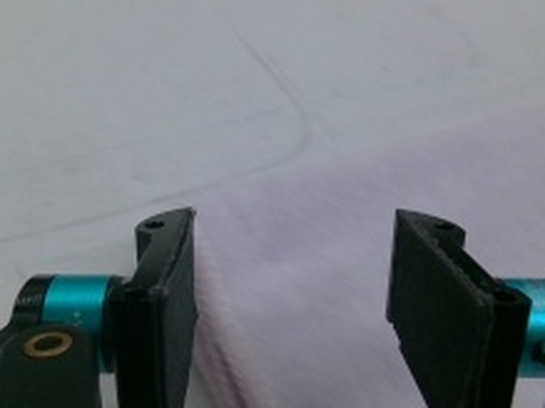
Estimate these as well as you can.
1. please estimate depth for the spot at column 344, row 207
It's about 19.0 cm away.
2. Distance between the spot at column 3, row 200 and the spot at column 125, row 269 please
Roughly 4.2 cm in a straight line.
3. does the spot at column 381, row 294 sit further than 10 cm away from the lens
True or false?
true
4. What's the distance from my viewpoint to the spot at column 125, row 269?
14.8 cm.
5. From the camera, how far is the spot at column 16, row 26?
The spot at column 16, row 26 sits about 20.6 cm away.
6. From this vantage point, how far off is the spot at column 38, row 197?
About 15.6 cm.
